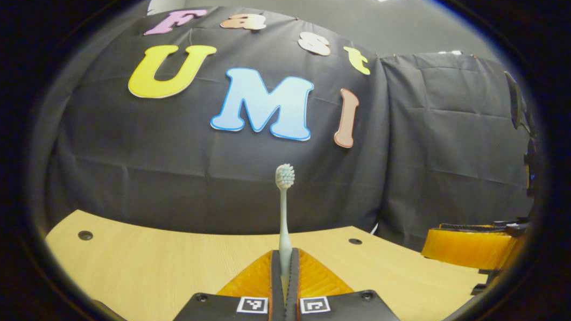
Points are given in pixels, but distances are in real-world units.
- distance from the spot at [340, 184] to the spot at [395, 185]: 453 millimetres
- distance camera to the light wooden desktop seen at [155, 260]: 248 millimetres
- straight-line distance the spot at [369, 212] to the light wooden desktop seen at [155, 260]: 1109 millimetres
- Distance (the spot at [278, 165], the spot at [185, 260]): 508 millimetres
